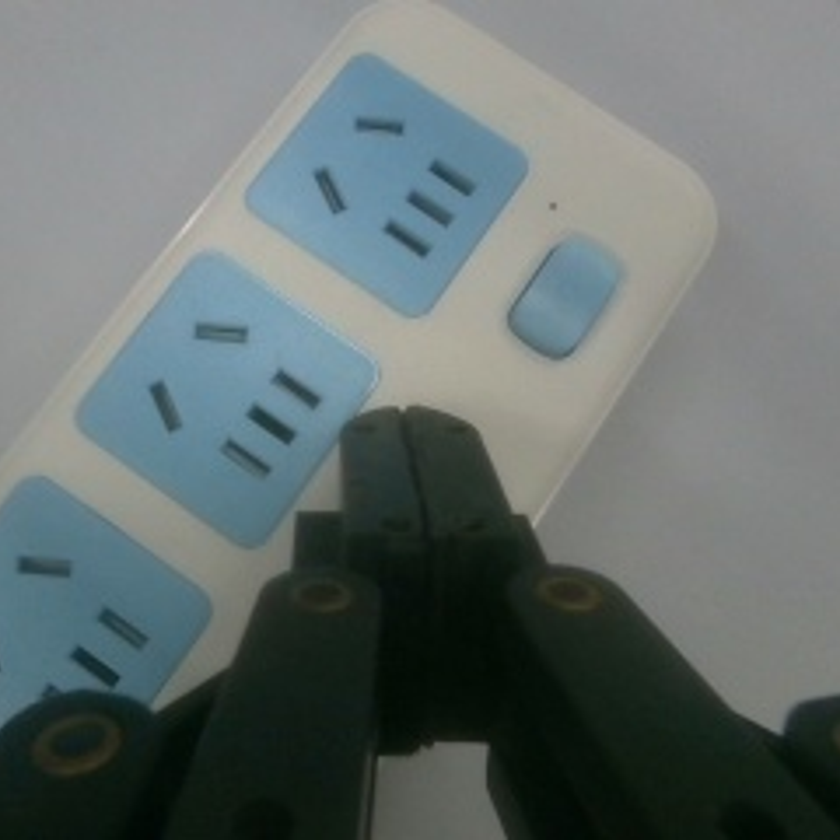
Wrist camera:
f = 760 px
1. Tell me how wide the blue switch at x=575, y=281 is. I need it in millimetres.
around 10 millimeters
